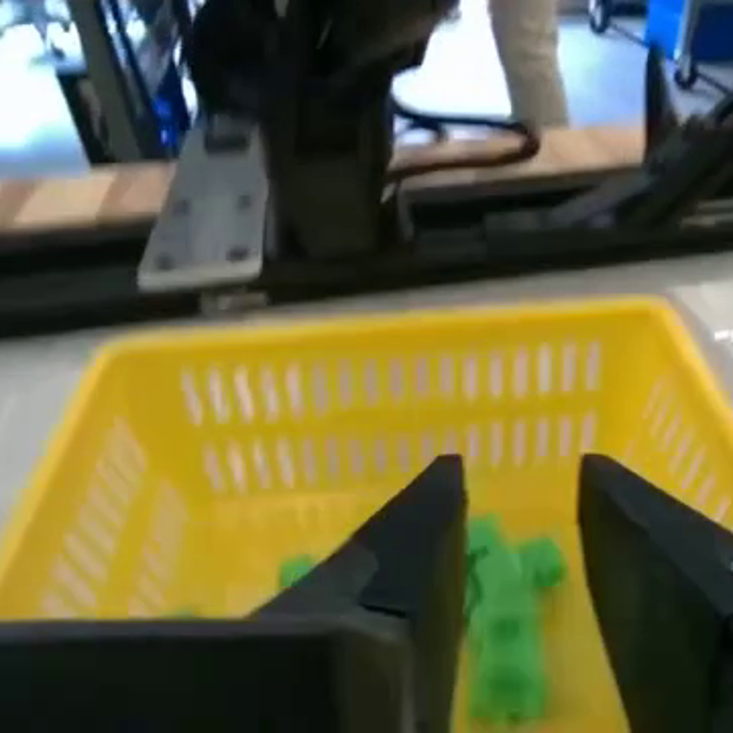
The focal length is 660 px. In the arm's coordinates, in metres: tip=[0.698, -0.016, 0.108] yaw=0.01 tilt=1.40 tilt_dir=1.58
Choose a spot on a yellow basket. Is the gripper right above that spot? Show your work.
Yellow basket: at (247, 434)
Going straight down, the gripper lands at: (514, 720)
Gap right in the picture ≈ -0.072 m
Gap up in the picture ≈ 0.070 m
Picture right, in the arm's axes = (cos(yaw), sin(yaw)) = (cos(0.01), sin(0.01)) = (1.000, 0.010)
Picture up, in the arm's axes = (-sin(yaw), cos(yaw)) = (-0.010, 1.000)
Move = gap right × picture right + gap up × picture up = -0.072 × (1.000, 0.010) + 0.070 × (-0.010, 1.000) = (-0.073, 0.069) m
New position = tip + move = (0.698, -0.016) + (-0.073, 0.069) = (0.625, 0.053) m
Length of the move = √((-0.073)² + 0.069²) = 0.100 m
Lined up (within 0.02 m)? 0.100 ≥ 0.02, so no
